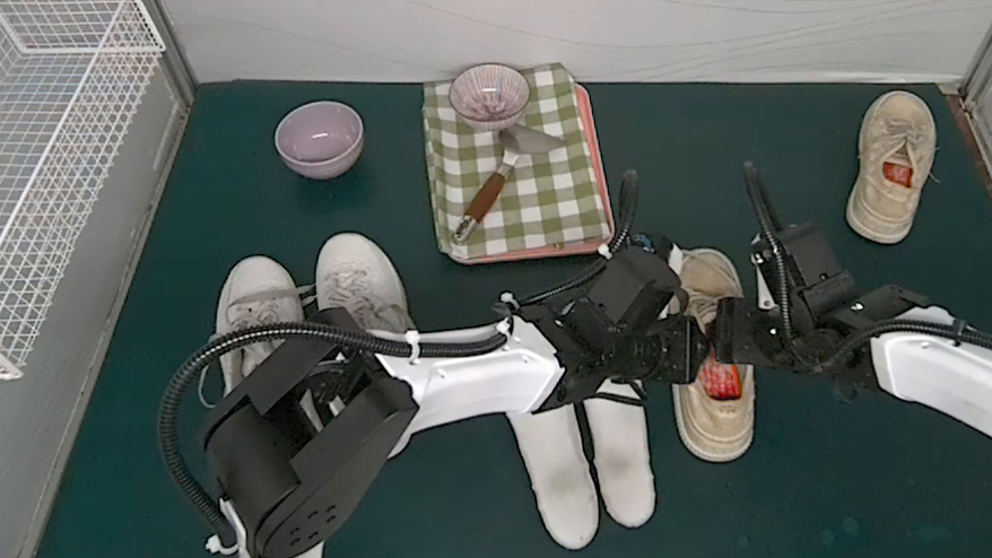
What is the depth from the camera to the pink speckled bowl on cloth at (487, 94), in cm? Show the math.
Physical size ≈ 11.9 cm
Edge pixels: (445, 94), (529, 94)
Size in pixels = 529 - 445 = 84 px
Focal length ≈ 830 px
Depth = focal length · physical size / size in pixels = 830 · 11.9 / 84 = 117.6 cm
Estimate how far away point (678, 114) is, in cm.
119.5
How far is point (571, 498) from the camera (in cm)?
85.2
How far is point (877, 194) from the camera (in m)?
1.04
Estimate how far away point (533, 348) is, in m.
0.65
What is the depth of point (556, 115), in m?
1.20
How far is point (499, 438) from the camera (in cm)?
89.1
